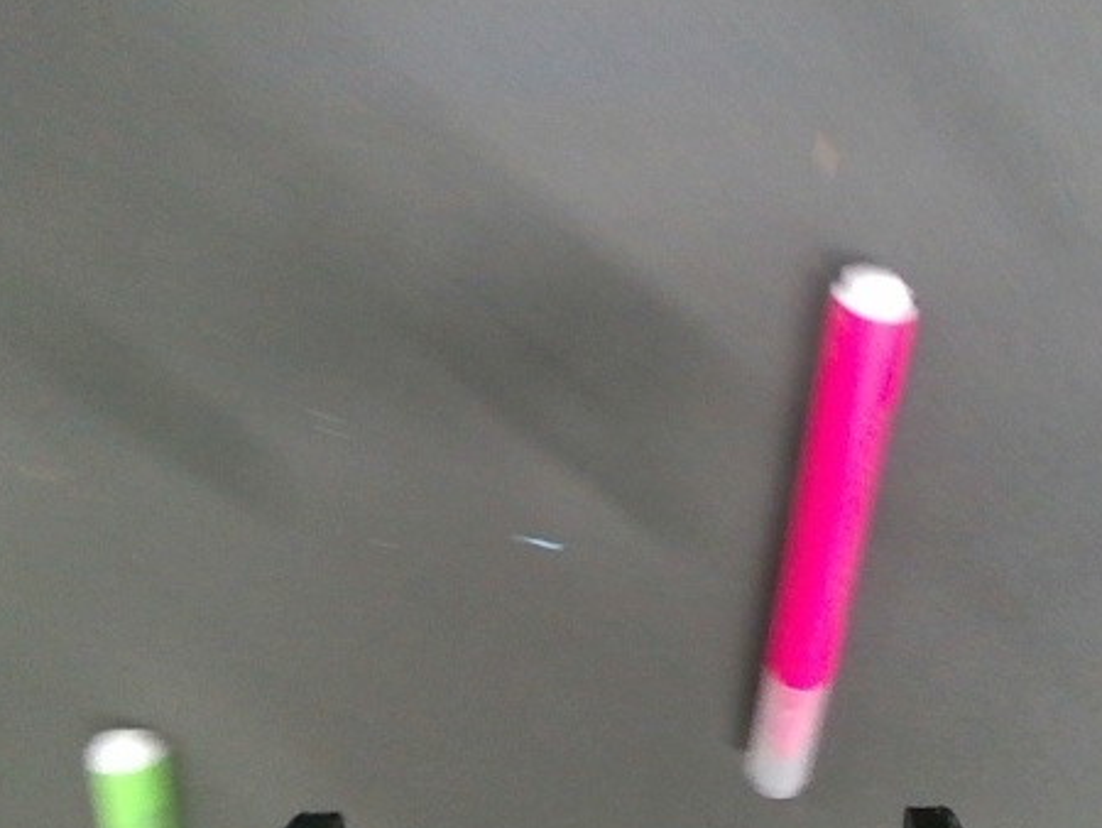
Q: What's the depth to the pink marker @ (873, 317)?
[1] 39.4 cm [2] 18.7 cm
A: [2]
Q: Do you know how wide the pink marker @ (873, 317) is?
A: 1.7 cm
